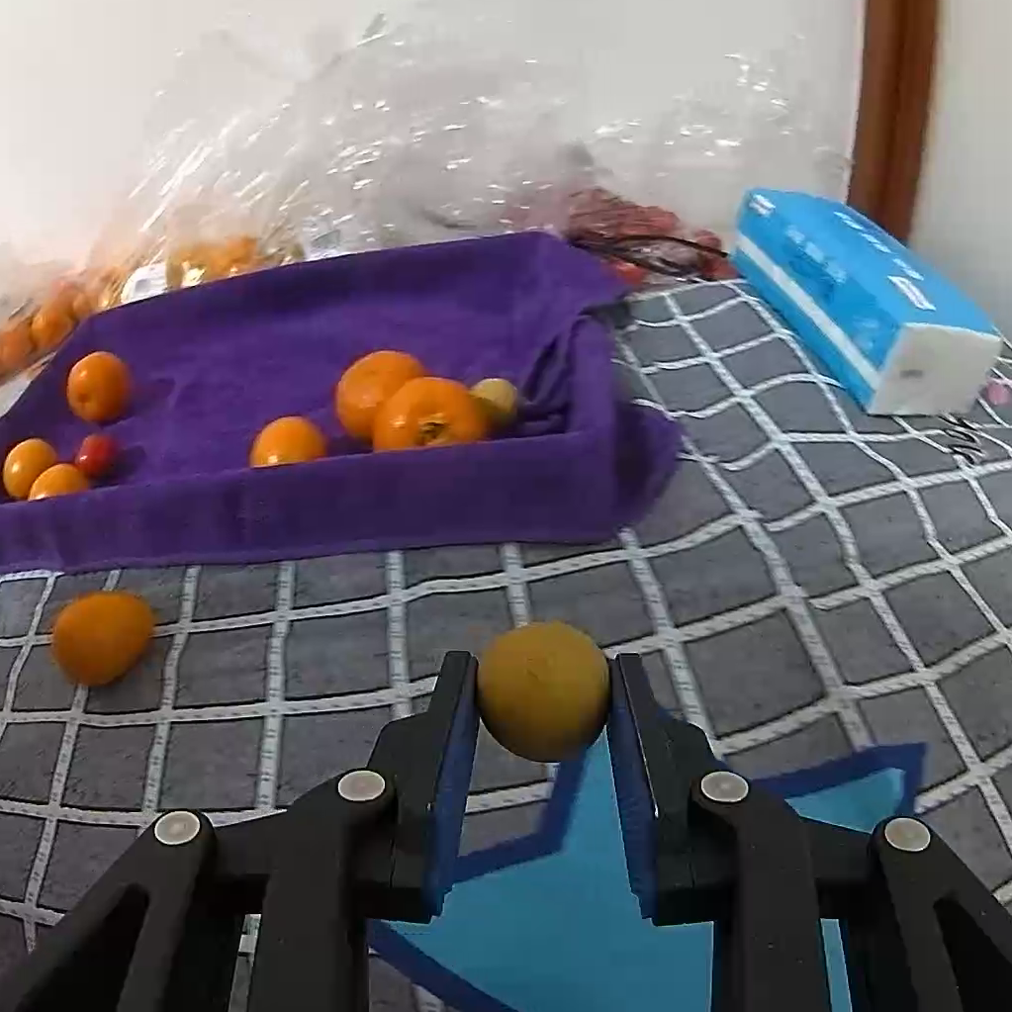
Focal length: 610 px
is the purple towel seen at (226, 358) down or up from the dull yellow-orange fruit seen at (105, 630) in the frame
(A) down
(B) up
-> B
The purple towel seen at (226, 358) doesn't move, so does the dull yellow-orange fruit seen at (105, 630) have to travel farther from the camera or closer to the camera to get to it?
(A) closer
(B) farther
-> B
Moving the small orange seen at (429, 412) toward the dull yellow-orange fruit seen at (105, 630): is that a move to the left or to the right in this view?
(A) left
(B) right
-> A
